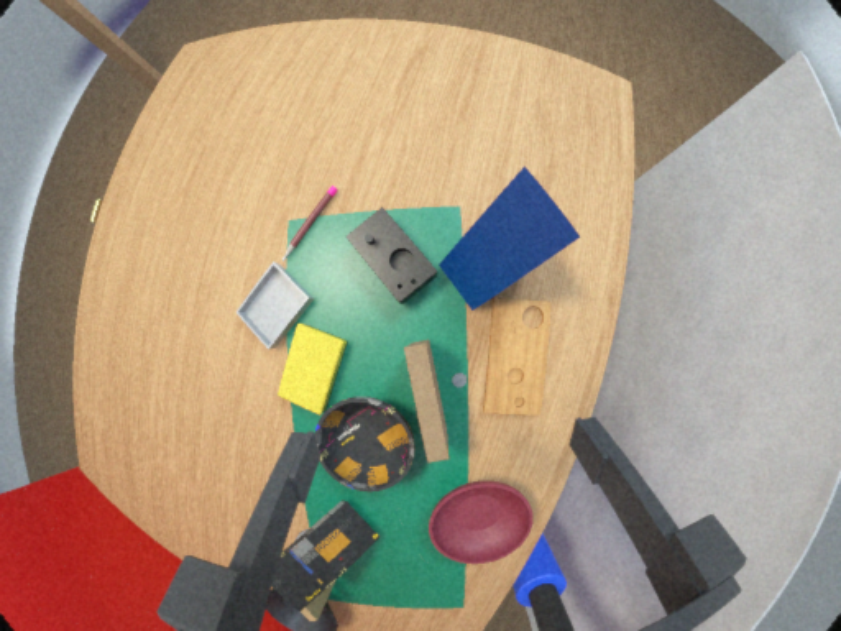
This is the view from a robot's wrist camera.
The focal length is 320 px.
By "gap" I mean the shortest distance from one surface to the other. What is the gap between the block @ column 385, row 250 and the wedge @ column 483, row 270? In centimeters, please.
1.0 cm

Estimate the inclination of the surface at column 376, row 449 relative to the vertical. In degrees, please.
89°

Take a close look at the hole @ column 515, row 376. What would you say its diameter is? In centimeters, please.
2.2 cm

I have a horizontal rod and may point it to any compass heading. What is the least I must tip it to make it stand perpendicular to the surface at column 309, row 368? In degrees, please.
90°

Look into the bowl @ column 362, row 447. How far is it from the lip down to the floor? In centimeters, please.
4.7 cm

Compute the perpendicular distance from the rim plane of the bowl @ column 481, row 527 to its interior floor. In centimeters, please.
3.8 cm

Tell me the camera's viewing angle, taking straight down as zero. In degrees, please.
4°

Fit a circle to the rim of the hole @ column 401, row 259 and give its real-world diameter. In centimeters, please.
3.0 cm

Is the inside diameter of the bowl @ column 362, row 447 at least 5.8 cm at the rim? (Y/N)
Y

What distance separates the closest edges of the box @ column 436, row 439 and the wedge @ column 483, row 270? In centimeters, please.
6.7 cm

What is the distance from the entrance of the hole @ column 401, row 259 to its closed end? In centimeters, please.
1.6 cm

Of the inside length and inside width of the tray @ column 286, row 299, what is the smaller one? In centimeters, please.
7.1 cm

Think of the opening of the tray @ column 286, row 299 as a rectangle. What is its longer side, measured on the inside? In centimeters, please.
8.8 cm

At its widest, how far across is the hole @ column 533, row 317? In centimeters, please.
3.0 cm

